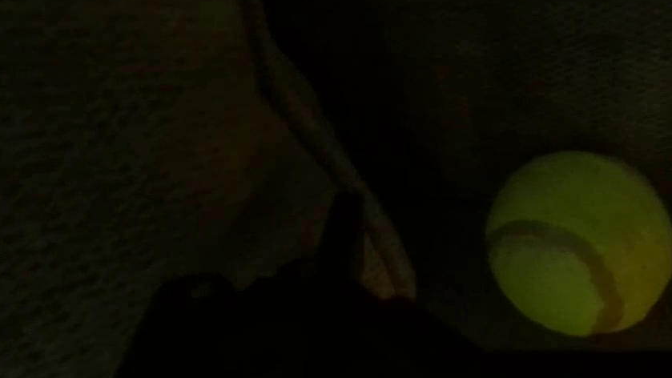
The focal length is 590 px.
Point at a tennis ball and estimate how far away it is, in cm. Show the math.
Position in the image: (580, 231)
Edges: (567, 151), (594, 333)
Span in pixels = √((594 - 567)² + (333 - 151)²) = 184 px
Real span ≈ 5.9 cm
Distance from the camera = focal length · real span / span in pixels = 590 · 5.9 / 184 = 18.9 cm
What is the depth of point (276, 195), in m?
0.17
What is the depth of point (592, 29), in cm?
18.4
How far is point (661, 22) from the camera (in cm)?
17.5
